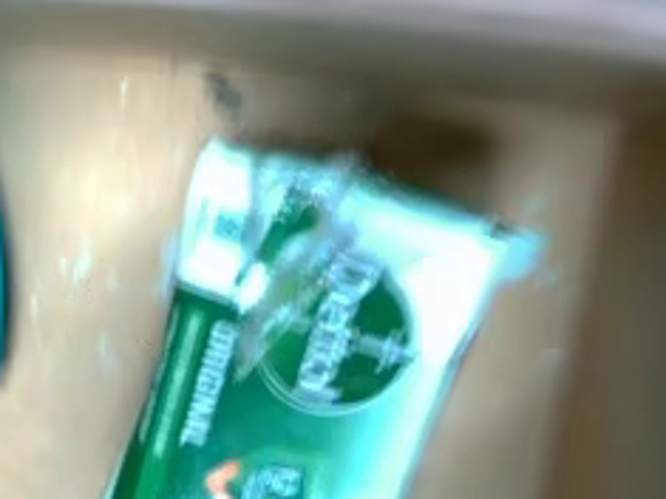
I wonder if the surface at (403, 469) is further away from the camera than the surface at (162, 222). -> no
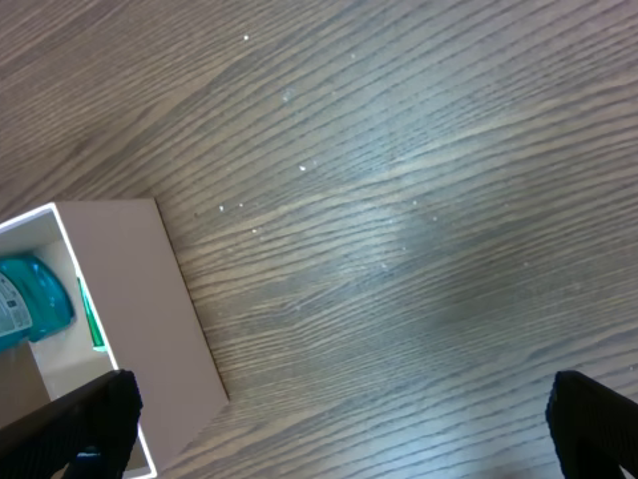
I wonder if the surface at (200, 246) is further away from the camera than the surface at (574, 293). -> yes
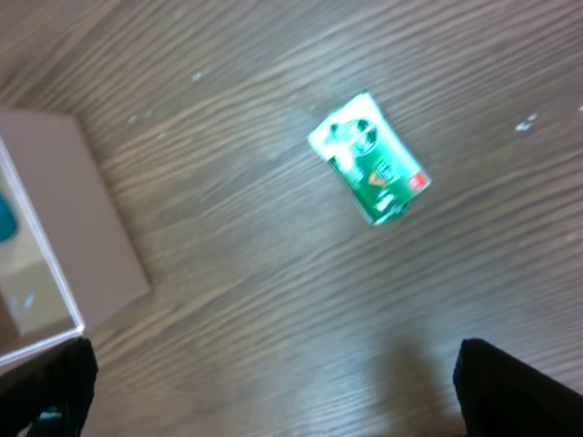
I wonder if the surface at (137, 17) is further away from the camera than the surface at (98, 396). -> no
